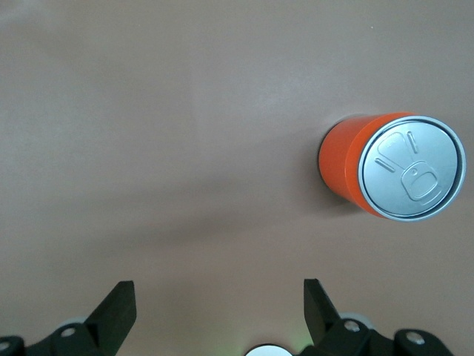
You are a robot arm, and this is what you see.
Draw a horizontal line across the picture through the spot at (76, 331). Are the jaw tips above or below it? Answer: above
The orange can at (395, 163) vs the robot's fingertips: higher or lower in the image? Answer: higher
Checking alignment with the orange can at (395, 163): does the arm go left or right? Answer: right
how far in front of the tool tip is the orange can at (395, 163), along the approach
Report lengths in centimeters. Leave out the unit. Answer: 28.1
